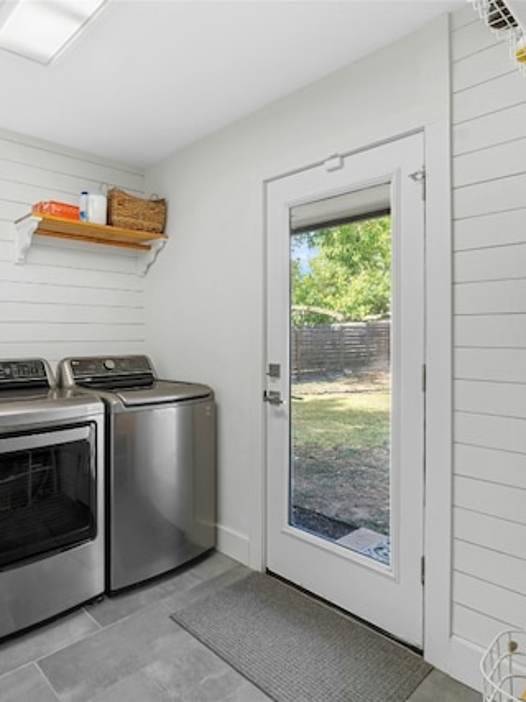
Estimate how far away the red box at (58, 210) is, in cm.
269.1
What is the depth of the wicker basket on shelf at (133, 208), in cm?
302.0
